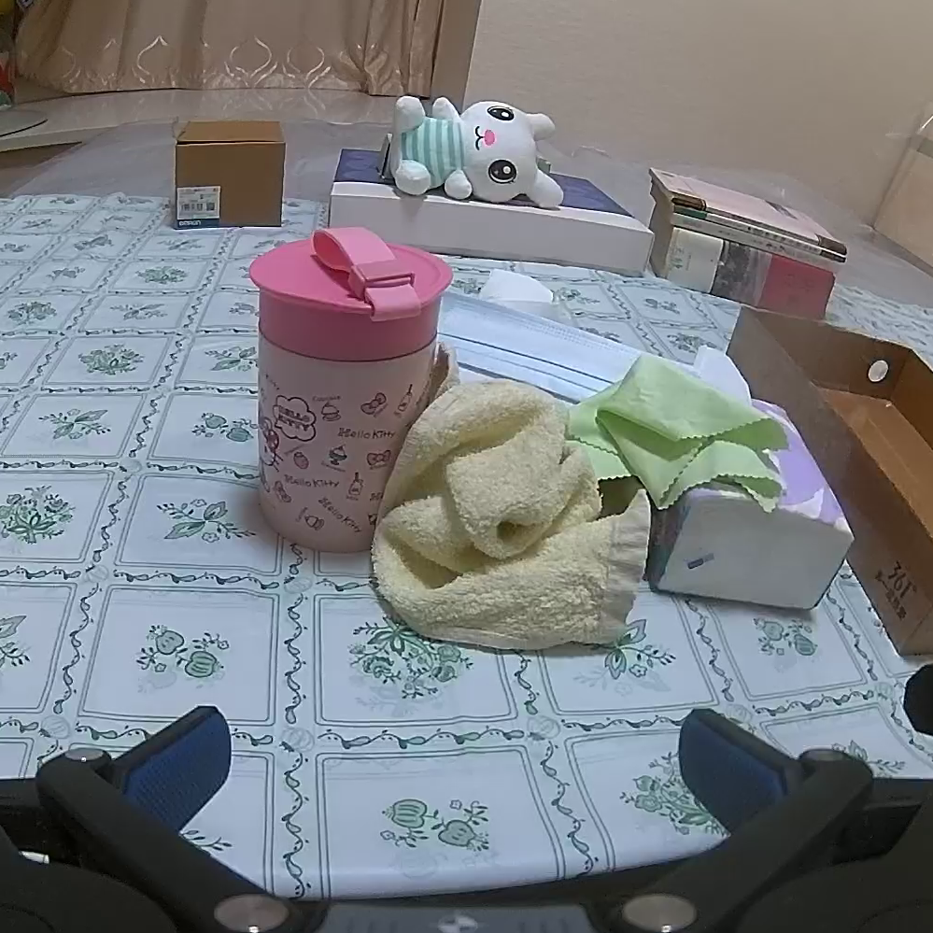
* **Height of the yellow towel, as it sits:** 0.082 metres
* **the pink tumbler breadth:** 0.078 metres
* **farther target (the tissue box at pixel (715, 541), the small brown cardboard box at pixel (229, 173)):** The small brown cardboard box
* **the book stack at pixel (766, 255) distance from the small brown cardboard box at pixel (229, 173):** 0.623 metres
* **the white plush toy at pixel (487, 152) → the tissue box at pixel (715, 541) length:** 0.523 metres
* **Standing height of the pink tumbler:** 0.141 metres
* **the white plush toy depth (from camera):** 0.645 metres
